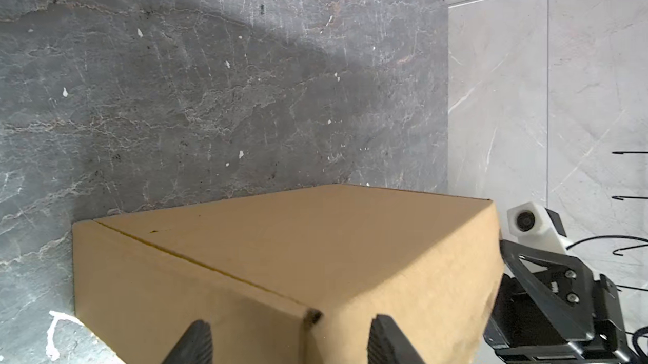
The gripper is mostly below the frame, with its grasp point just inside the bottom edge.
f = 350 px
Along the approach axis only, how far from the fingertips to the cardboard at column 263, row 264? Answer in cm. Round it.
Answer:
roughly 4 cm
